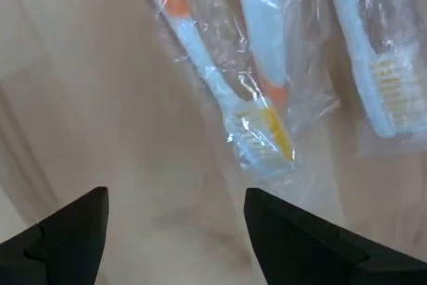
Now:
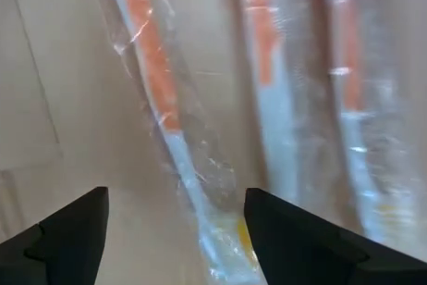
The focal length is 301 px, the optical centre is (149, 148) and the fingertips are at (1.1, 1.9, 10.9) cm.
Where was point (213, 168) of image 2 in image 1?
[232, 55]
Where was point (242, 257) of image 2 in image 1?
[275, 150]
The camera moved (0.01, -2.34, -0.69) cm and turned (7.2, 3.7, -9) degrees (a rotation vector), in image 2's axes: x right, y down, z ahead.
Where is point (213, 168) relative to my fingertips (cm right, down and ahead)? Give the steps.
In image 1: (232, 55)
Lens distortion: small
With the camera's turn undone = (232, 55) rotated by (-7.2, -3.7, 9) degrees = (219, 108)
Shift in y = 108 - 168 = -60 px
Pixels from centre = 108 - 148 = -40 px
Depth = (focal length * move down - pixels from centre * move ahead) / shift = (301 * (-2.34) - (-40) * (-0.69)) / (-60) = (-704.34 - 27.6) / (-60) = -731.94 / (-60) = 12.2 cm
Right of the camera = (x - centre x) * depth / focal length = (213 - 149) * 12.2 / 301 = 2.6 cm
Down from the camera = (y - centre y) * depth / focal length = (168 - 148) * 12.2 / 301 = 0.8 cm
Offset = (right, down, depth) - fingertips = (2.6, 0.8, 12.2) - (1.1, 1.9, 10.9) = (1.5, -1.1, 1.3) cm
Between the fingers? no
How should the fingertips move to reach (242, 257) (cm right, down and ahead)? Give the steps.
In image 1: (275, 150)
Lens distortion: small
With the camera's turn undone = (275, 150) rotated by (-7.2, -3.7, 9) degrees = (249, 205)
Shift in y = 205 - 257 = -52 px
Pixels from centre = 205 - 148 = 57 px
Depth = (focal length * move down - pixels from centre * move ahead) / shift = (301 * (-2.34) - 57 * (-0.69)) / (-52) = (-704.34 - (-39.33)) / (-52) = -665.01 / (-52) = 12.8 cm
Right of the camera = (x - centre x) * depth / focal length = (242 - 149) * 12.8 / 301 = 4.0 cm
Down from the camera = (y - centre y) * depth / focal length = (257 - 148) * 12.8 / 301 = 4.6 cm
Offset = (right, down, depth) - fingertips = (4.0, 4.6, 12.8) - (1.1, 1.9, 10.9) = (2.9, 2.7, 1.9) cm
Between the fingers? no
